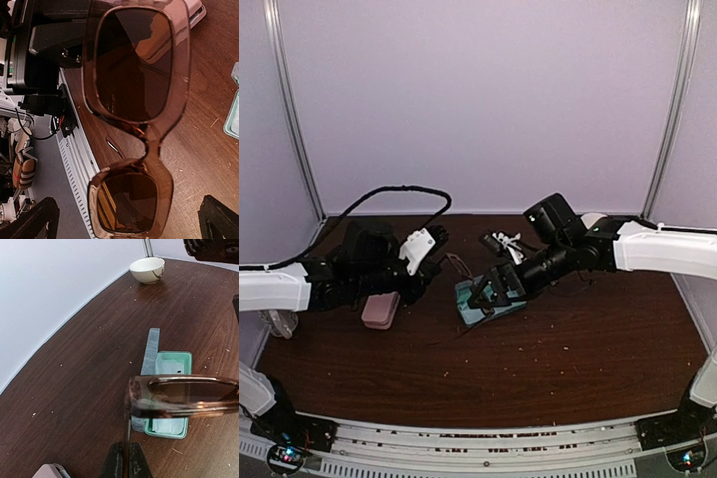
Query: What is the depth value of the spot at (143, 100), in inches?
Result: 2.8in
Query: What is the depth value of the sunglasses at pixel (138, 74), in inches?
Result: 2.8in
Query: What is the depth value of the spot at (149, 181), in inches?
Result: 3.0in
